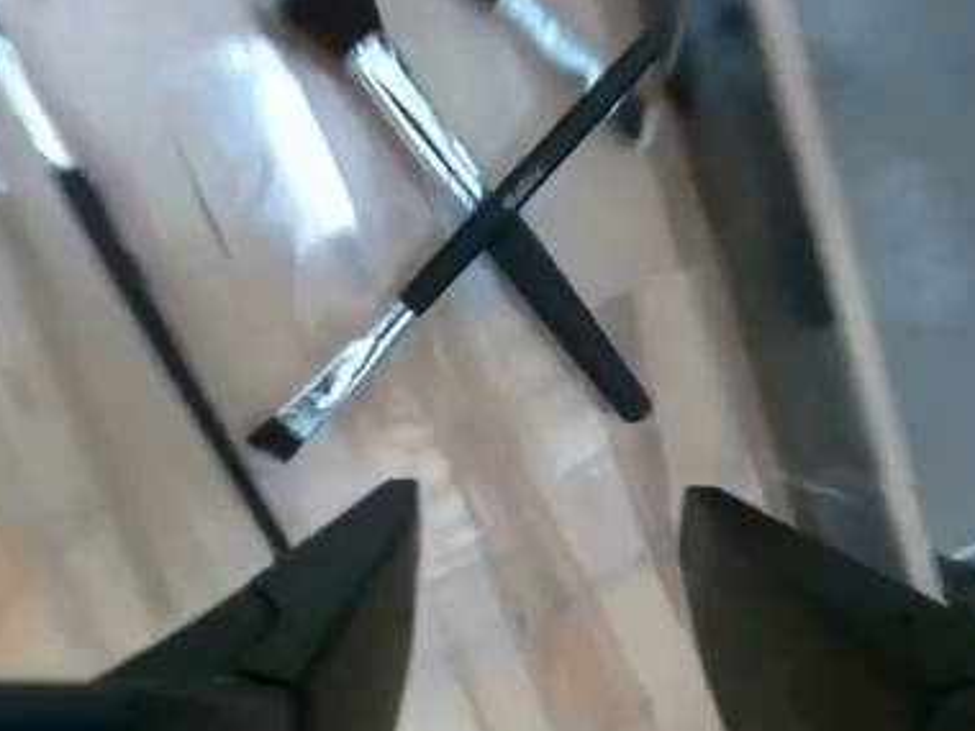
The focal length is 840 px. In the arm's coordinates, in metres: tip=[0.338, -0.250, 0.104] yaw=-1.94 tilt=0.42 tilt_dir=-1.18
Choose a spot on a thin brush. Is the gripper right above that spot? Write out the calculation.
Thin brush: at (288, 427)
Where the gripper would land: (378, 415)
Offset right in the picture ≈ -0.023 m
Offset up in the picture ≈ -0.002 m
Picture right, in the arm's axes = (cos(yaw), sin(yaw)) = (cos(-1.94), sin(-1.94)) = (-0.361, -0.933)
Picture up, in the arm's axes = (-sin(yaw), cos(yaw)) = (0.933, -0.361)
Move = offset right × picture right + offset up × picture up = -0.023 × (-0.361, -0.933) + (-0.002) × (0.933, -0.361) = (0.006, 0.022) m
New position = tip + move = (0.338, -0.250) + (0.006, 0.022) = (0.344, -0.228) m
Length of the move = √(0.006² + 0.022²) = 0.023 m
Lined up (within 0.02 m)? 0.023 ≥ 0.02, so no
